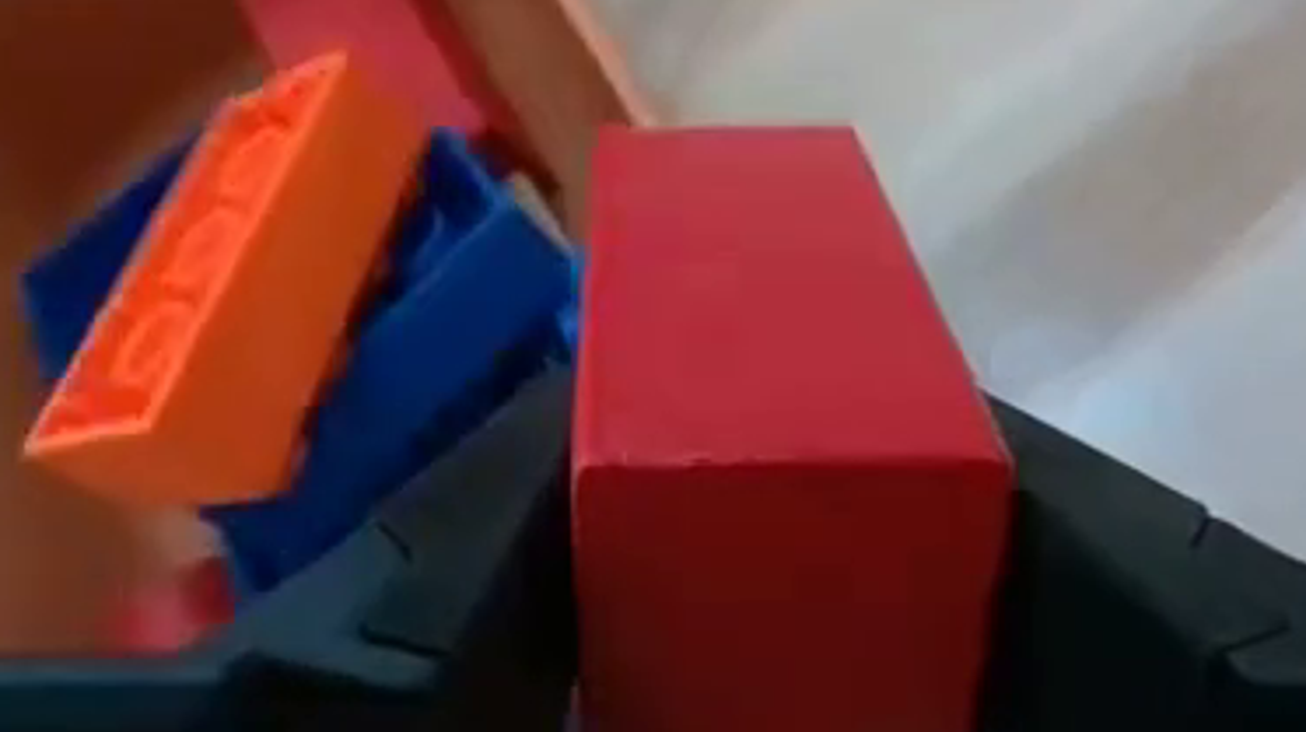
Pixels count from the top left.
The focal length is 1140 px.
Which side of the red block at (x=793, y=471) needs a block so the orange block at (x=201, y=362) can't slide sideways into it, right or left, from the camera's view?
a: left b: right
a: left
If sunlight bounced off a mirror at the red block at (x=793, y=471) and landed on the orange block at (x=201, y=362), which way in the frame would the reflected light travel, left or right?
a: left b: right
a: left
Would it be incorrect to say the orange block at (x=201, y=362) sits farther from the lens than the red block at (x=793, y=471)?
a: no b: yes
a: no
